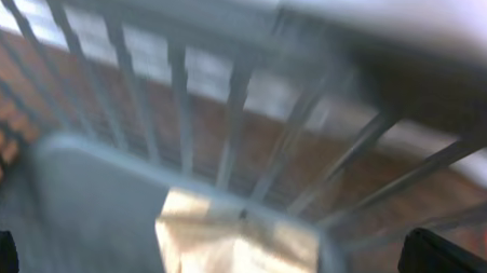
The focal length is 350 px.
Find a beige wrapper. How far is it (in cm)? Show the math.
Pixel: (240, 258)
Opposite edges: (163, 259), (316, 259)
Apparent span = 316 − 163 = 153 px
Physical span ≈ 15.2 cm
Distance from the camera = focal length × physical span / apparent span = 350 × 15.2 / 153 = 34.8 cm
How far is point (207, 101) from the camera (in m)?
0.224
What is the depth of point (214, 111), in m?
0.231
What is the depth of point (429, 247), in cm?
8.8
